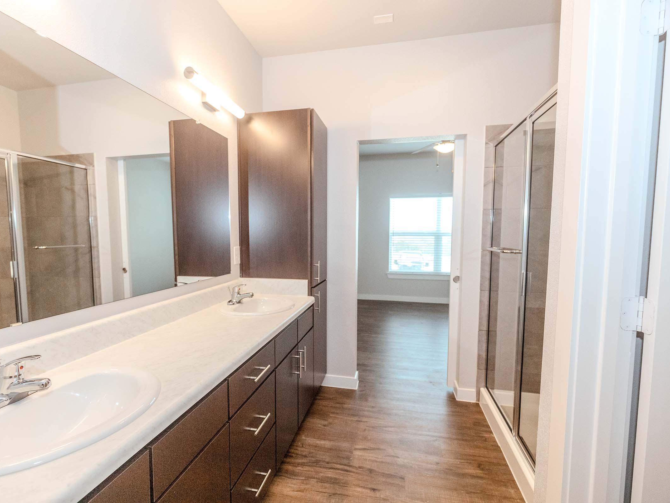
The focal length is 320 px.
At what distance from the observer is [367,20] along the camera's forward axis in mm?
2202

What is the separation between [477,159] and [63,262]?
8.33 feet

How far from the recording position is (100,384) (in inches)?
36.9

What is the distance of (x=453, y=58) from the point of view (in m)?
2.41

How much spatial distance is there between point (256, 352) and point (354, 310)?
1.44 metres

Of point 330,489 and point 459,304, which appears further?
point 459,304

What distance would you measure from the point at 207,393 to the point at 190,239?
104cm

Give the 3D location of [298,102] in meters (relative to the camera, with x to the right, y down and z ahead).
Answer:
(-0.31, -1.24, 2.62)

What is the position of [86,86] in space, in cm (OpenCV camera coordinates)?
(-94, -62, 115)

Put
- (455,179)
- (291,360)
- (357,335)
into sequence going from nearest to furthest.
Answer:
(291,360) < (455,179) < (357,335)

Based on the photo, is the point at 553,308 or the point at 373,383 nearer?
the point at 553,308

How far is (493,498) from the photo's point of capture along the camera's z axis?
162 cm

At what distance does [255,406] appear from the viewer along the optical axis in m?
1.32

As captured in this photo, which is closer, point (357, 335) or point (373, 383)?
point (373, 383)

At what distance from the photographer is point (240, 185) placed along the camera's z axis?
2.31 metres

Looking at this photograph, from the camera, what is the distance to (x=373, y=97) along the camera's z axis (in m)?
2.52

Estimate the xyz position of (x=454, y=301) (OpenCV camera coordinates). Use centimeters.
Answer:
(96, 41, 260)

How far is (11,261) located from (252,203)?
1466 millimetres

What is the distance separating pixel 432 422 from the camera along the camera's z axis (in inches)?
87.7

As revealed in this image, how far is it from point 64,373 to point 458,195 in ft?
8.42

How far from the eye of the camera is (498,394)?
7.45ft

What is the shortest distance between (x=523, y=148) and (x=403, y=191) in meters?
3.67

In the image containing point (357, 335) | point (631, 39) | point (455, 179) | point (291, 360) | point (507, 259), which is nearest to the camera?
point (631, 39)
